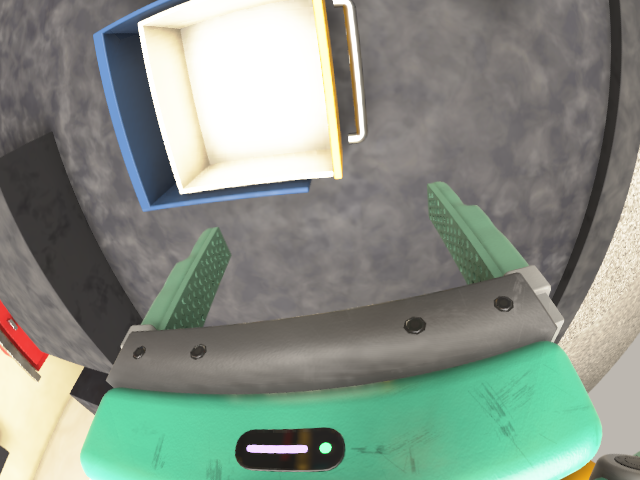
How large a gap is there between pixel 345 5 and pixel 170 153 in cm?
22.3

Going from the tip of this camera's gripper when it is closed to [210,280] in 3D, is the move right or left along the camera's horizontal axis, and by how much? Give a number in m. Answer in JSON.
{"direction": "left", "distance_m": 0.054}

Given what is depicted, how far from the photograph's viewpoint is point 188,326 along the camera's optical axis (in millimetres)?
107

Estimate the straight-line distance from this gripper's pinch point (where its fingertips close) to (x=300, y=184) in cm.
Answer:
13.3

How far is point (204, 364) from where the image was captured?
0.060 m

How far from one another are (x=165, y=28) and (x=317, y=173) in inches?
9.27

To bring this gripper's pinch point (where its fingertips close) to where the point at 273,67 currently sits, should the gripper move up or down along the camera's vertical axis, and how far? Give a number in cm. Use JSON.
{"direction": "up", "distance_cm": 18.0}

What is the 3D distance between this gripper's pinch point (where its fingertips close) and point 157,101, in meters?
0.221

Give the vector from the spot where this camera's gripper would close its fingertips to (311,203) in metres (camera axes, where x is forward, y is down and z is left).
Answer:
(0.238, -0.038, 0.013)

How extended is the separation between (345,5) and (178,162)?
22.8 centimetres

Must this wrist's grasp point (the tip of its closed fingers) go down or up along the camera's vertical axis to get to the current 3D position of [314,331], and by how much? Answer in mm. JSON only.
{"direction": "down", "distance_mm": 30}

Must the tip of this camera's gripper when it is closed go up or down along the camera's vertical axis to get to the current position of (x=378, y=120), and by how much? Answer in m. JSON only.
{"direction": "up", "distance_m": 0.130}

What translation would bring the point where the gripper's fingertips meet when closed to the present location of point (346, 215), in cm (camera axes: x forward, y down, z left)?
(24.4, -2.3, -3.4)

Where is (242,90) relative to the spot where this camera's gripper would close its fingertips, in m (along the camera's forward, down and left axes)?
(0.150, -0.161, 0.090)

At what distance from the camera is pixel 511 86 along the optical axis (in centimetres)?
27.6

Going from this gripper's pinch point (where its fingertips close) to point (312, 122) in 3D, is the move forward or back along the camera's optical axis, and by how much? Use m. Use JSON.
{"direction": "forward", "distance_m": 0.168}

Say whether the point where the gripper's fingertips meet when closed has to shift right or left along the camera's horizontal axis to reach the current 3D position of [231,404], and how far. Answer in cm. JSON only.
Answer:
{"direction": "left", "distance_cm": 1.9}

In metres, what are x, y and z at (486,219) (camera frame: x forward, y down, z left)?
(0.102, -0.008, -0.064)

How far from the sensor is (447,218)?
11.6cm

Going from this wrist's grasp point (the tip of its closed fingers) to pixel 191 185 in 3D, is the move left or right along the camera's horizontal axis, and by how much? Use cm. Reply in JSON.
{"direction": "left", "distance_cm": 14.0}
